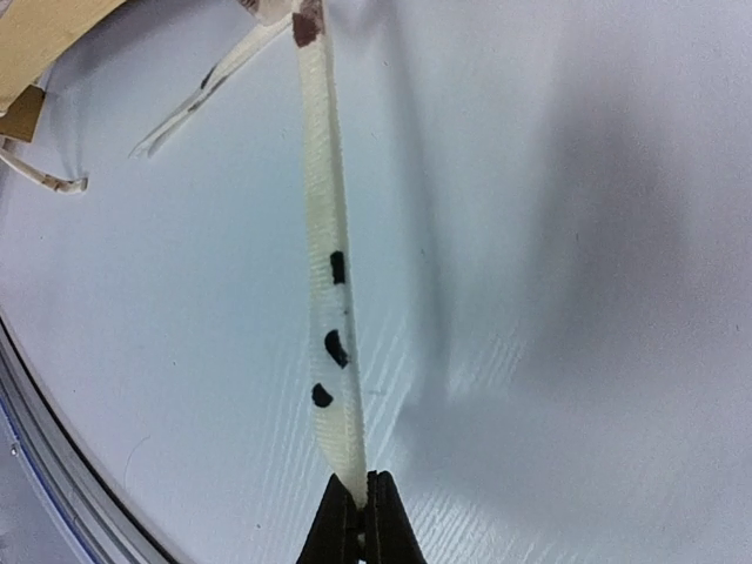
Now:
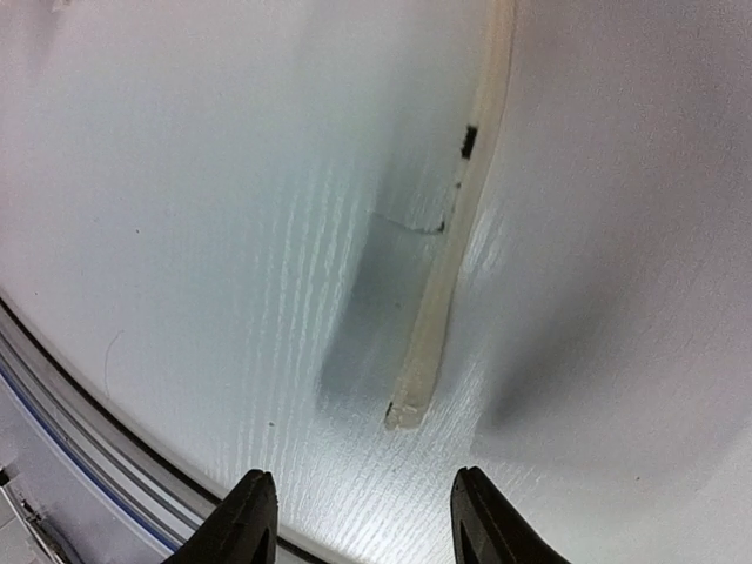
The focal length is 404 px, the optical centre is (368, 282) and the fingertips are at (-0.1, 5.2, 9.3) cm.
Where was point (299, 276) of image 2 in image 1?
[289, 415]
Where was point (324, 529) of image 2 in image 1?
out of view
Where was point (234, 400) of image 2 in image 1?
[231, 504]
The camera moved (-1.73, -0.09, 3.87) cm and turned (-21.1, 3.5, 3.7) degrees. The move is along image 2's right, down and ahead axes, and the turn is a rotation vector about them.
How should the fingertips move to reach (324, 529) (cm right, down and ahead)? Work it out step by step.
In image 1: out of view, so can't triangulate
Estimated depth ≈ 13.6 cm
Right of the camera ≈ -1.7 cm
Down from the camera ≈ 9.5 cm
Offset = (right, down, depth) - fingertips = (-1.7, 9.5, 13.6) - (-0.1, 5.2, 9.3) = (-1.6, 4.3, 4.3) cm
Would the fingertips close on that exact spot? no
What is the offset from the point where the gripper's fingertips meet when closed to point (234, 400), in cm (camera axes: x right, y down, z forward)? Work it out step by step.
In image 1: (231, 504)
Lens distortion: too large to triangulate
Estimated depth ≈ 12.9 cm
Right of the camera ≈ -4.6 cm
Down from the camera ≈ 4.0 cm
Offset = (right, down, depth) - fingertips = (-4.6, 4.0, 12.9) - (-0.1, 5.2, 9.3) = (-4.5, -1.2, 3.6) cm
Would the fingertips close on that exact spot? no
